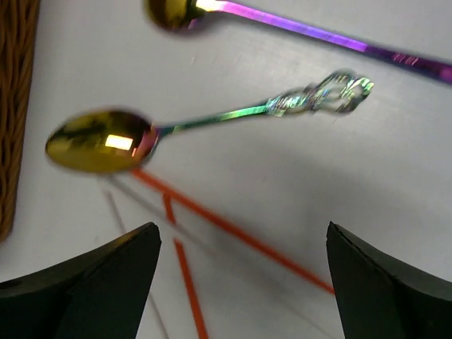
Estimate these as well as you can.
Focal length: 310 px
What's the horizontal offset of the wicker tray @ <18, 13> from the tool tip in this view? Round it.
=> left 14 cm
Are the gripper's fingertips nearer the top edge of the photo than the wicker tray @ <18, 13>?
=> no
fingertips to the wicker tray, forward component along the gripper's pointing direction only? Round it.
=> 13 cm
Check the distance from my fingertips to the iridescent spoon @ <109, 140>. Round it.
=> 11 cm
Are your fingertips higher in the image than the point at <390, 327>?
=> yes
